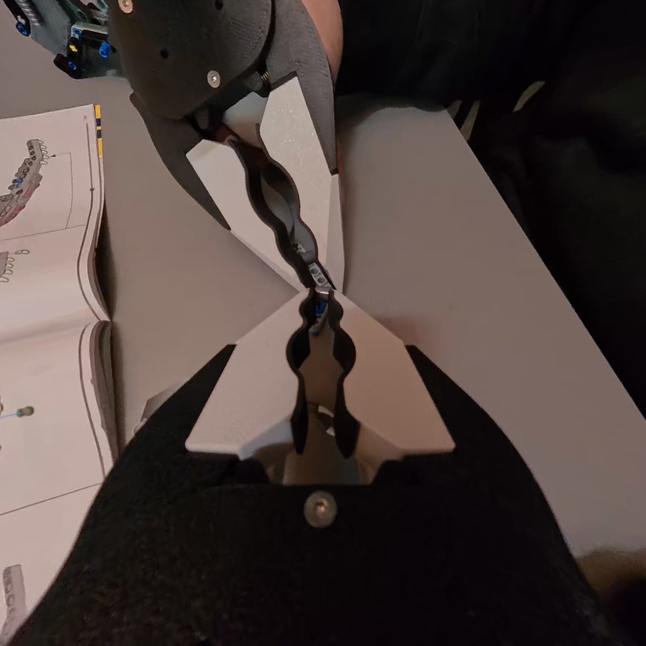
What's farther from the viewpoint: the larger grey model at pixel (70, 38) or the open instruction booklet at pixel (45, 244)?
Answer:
The larger grey model
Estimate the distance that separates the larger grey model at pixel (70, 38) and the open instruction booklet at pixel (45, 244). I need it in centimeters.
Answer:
Approximately 17.6cm
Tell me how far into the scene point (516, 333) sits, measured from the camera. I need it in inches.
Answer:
Approximately 6.9in
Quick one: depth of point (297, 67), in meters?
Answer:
Approximately 0.113m
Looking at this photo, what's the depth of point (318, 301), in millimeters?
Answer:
Approximately 147mm
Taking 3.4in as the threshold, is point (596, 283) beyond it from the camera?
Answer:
Yes
